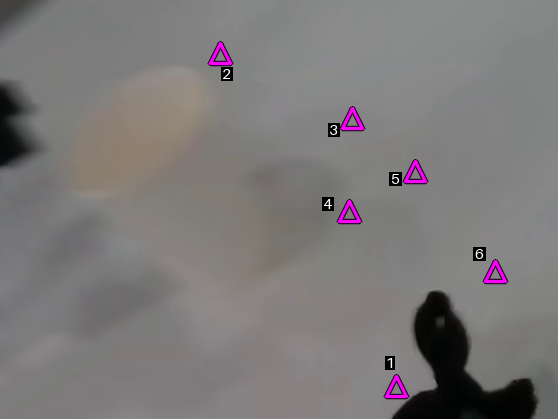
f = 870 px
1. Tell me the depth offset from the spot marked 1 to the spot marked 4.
0.071 meters
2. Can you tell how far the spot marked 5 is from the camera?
0.402 meters
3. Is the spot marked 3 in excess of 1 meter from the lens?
No
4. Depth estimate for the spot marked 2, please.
0.534 meters
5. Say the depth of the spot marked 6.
0.347 meters
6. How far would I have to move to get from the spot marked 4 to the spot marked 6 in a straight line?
0.080 meters
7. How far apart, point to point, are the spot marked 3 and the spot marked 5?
0.057 meters
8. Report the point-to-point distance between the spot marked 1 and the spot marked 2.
0.272 meters
